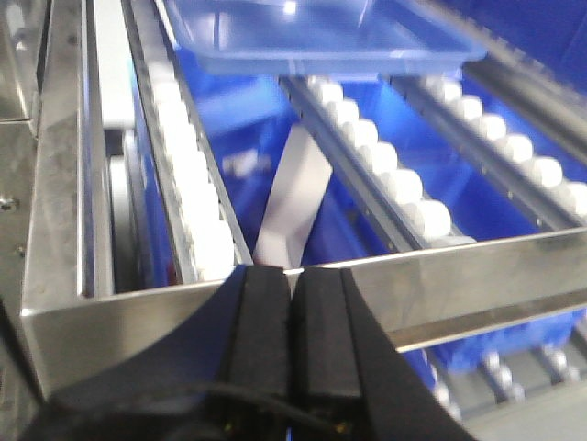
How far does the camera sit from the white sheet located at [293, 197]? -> The distance between the lens and the white sheet located at [293, 197] is 0.861 m.
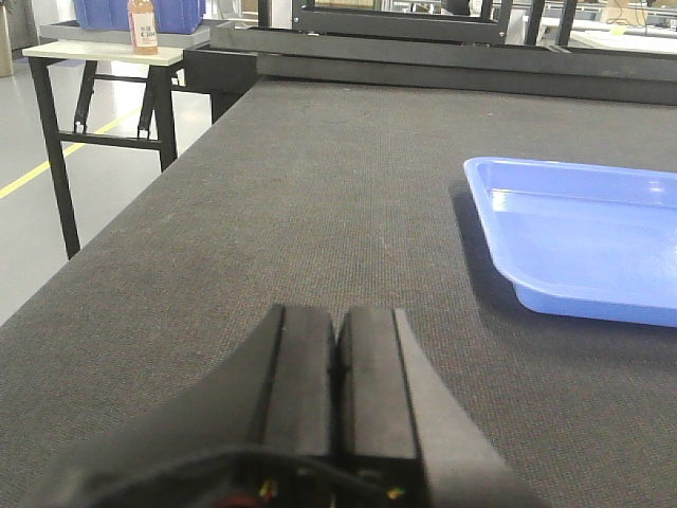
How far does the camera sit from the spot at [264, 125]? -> The distance between the lens and the spot at [264, 125] is 0.740 m.
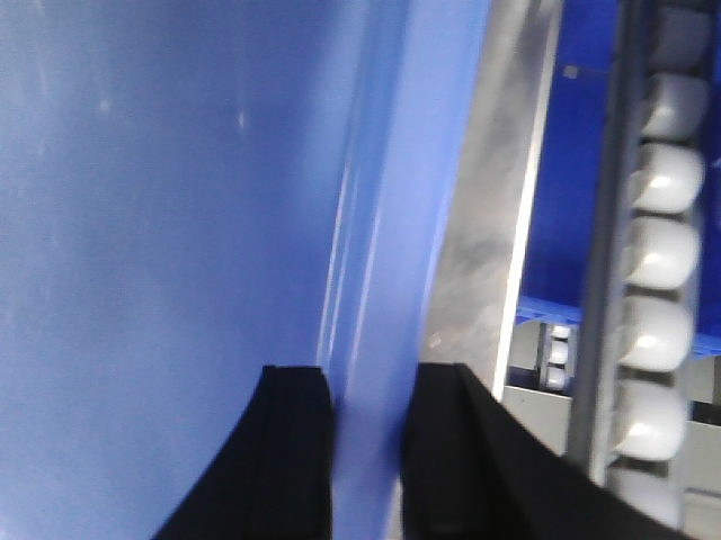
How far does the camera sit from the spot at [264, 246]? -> The distance between the lens and the spot at [264, 246] is 0.213 m.
